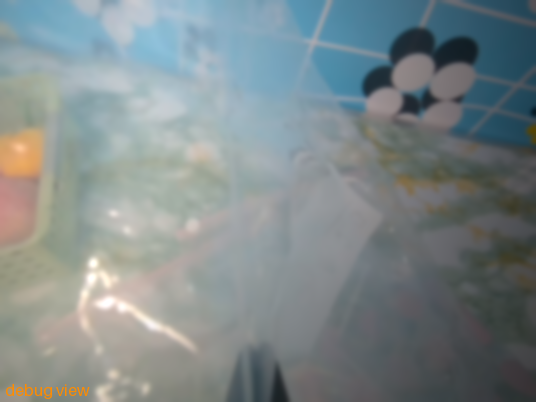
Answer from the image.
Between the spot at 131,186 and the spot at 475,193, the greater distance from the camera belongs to the spot at 475,193.
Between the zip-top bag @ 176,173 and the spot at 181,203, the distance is 44 mm.
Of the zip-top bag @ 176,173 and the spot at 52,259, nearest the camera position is the spot at 52,259.
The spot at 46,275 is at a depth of 251 mm.
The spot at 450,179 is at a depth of 419 mm.
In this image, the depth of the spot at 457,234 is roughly 371 mm.
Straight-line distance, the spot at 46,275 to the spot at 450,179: 504 mm.
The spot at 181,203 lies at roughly 334 mm from the camera.
